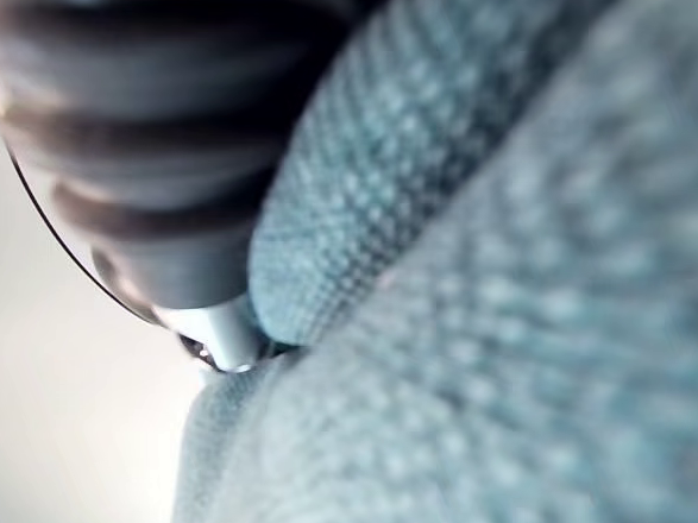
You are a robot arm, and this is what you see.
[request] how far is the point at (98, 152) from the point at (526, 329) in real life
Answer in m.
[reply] approx. 0.074 m
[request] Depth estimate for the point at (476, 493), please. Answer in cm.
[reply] approx. 4.8 cm
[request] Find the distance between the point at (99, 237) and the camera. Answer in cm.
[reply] approx. 7.9 cm
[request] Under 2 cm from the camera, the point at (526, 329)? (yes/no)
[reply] no
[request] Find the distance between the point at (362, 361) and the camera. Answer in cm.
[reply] approx. 5.5 cm
